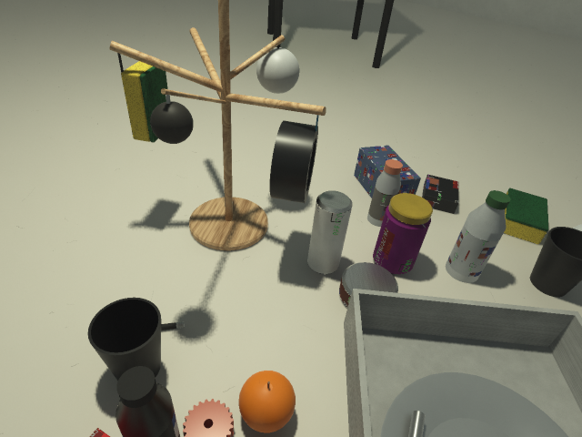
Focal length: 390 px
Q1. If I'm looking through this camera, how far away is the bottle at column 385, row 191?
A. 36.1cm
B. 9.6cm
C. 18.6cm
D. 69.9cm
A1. D

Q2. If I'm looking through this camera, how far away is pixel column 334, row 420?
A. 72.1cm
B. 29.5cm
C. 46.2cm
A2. C

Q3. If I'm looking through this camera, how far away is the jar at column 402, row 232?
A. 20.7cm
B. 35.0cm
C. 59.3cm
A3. C

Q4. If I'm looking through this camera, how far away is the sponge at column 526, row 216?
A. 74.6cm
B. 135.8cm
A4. A

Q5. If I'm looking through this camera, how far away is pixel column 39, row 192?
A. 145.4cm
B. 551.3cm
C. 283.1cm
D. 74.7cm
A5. D

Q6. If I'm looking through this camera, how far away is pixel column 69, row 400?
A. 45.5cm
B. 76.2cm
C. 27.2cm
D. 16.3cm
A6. A

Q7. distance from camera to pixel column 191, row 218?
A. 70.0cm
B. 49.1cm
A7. A

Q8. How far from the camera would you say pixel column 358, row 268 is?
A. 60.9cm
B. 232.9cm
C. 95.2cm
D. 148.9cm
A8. A

